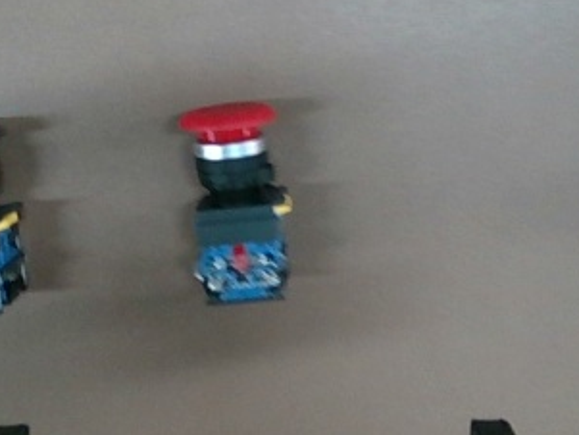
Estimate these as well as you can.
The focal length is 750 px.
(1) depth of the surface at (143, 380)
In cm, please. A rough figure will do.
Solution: 35 centimeters.
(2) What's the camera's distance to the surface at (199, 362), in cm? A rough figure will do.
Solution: 35 centimeters.
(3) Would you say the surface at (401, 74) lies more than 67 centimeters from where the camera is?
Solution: No.
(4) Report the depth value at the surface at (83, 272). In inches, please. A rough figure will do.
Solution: 13 inches.
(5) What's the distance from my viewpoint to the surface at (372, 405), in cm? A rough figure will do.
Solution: 35 centimeters.
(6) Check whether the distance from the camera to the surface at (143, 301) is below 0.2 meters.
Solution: No.
